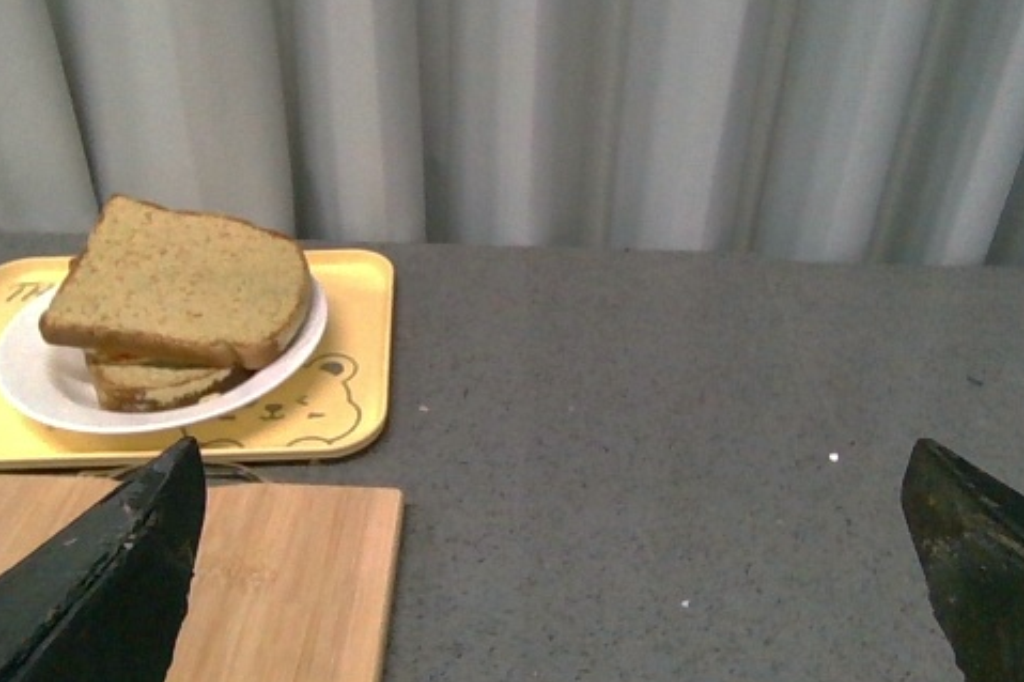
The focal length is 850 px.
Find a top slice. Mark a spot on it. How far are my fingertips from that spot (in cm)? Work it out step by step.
Where the fingertips would meet: pixel (534, 462), depth ≈ 10.0 cm
Top slice: pixel (182, 287), depth ≈ 50.9 cm
Forward = object depth − fingertip depth = 50.9 − 10.0 = 40.9 cm
Right of the fingertips ≈ -17.8 cm
Down from the fingertips ≈ -1.3 cm
Total distance = √(forward² + right² + down²) = √(40.9² + (-17.8)² + (-1.3)²) = 44.6 cm
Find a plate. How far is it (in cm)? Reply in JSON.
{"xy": [41, 377], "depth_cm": 51.1}
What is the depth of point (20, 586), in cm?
7.3
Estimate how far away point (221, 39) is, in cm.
62.3
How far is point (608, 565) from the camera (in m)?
0.422
